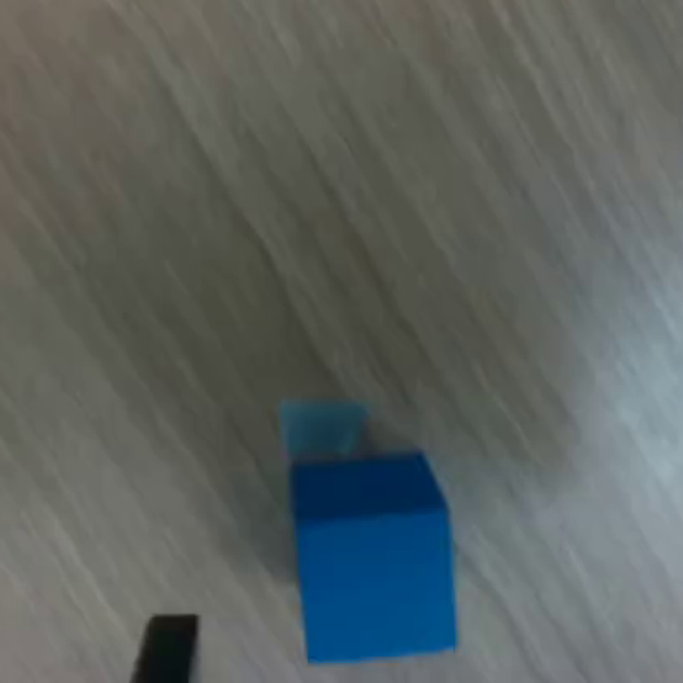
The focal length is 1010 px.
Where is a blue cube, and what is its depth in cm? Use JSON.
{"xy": [374, 546], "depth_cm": 16.4}
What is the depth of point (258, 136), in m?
0.175
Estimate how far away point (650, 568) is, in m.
0.195
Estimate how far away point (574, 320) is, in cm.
18.4
